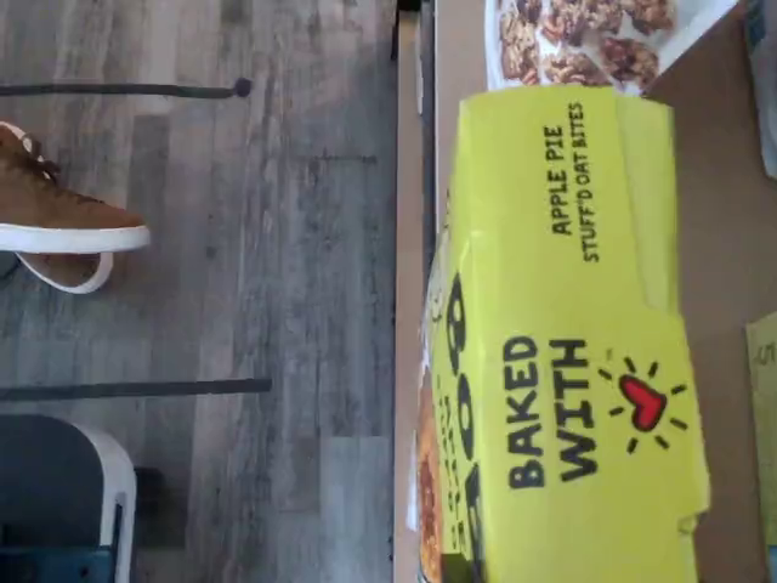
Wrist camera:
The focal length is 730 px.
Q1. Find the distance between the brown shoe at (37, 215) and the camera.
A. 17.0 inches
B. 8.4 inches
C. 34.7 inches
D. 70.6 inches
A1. C.

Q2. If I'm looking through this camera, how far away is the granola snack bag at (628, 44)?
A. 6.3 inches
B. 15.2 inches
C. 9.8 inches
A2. C.

